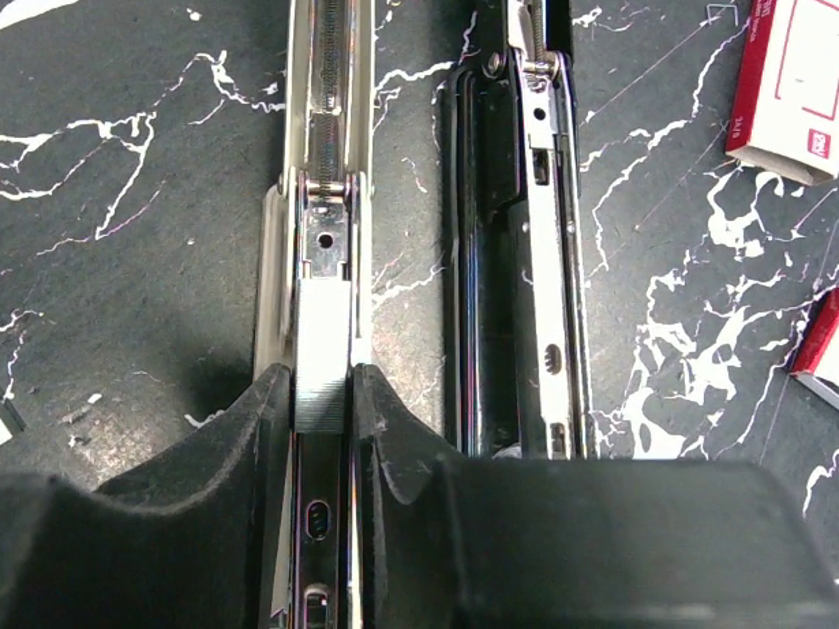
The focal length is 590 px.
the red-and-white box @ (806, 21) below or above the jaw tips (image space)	Above.
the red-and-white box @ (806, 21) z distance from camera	21 centimeters.
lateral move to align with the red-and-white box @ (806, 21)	18 centimeters to the right.
